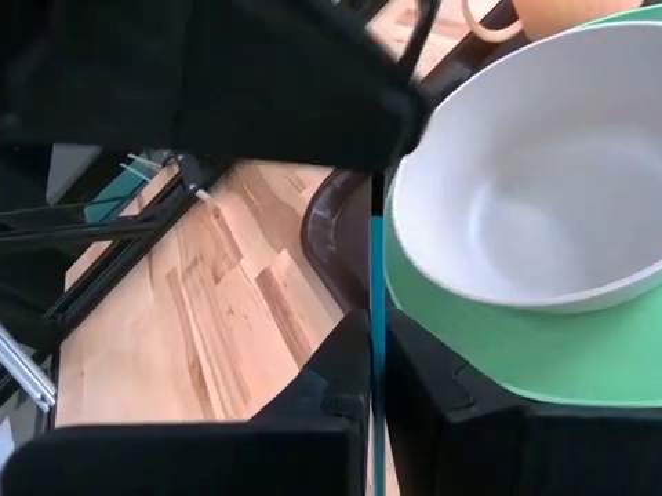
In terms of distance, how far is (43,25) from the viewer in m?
0.069

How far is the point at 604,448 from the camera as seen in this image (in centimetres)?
3.5

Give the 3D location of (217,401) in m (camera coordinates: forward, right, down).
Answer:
(0.385, -0.099, 0.134)

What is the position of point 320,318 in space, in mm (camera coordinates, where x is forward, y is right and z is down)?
(365, -9, 58)

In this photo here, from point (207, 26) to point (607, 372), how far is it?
0.736 ft

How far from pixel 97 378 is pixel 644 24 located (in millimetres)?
599

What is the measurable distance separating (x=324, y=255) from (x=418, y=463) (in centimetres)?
31.0

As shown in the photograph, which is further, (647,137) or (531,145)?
(531,145)

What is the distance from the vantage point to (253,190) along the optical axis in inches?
21.13

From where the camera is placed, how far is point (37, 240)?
0.553 meters

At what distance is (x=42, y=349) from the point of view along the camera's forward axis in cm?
62.8

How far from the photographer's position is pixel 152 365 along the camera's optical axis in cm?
47.3

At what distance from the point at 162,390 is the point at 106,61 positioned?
43.0cm

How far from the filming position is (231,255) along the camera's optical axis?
492mm

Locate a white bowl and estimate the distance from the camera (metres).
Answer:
(570, 152), 0.283 metres

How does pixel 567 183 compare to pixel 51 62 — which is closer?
pixel 51 62

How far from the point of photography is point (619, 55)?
0.785ft

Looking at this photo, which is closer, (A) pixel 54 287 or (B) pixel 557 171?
(B) pixel 557 171
